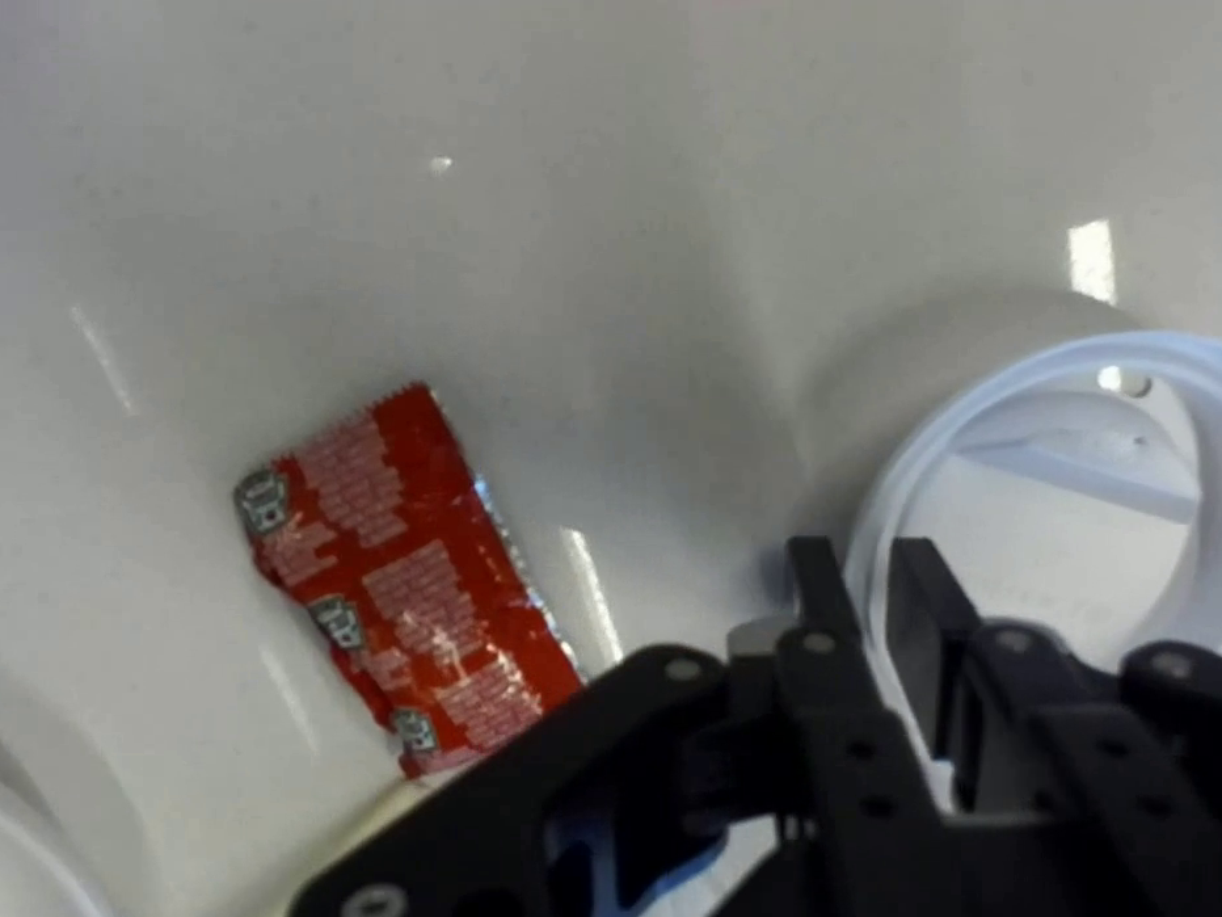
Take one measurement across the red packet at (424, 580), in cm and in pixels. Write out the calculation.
Actual size ≈ 3.2 cm
Edges: (324, 637), (505, 535)
Apparent size = sqrt((505 - 324)^2 + (637 - 535)^2) = 208 px
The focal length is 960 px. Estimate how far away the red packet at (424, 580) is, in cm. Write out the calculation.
Depth = focal length * actual size / apparent size = 960 * 3.2 / 208 = 14.8 cm
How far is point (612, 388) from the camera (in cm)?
15.7
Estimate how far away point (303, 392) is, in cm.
14.8
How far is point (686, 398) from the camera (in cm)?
16.0
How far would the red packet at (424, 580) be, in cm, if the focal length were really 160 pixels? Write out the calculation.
Depth = focal length * actual size / apparent size = 160 * 3.2 / 208 = 2.5 cm
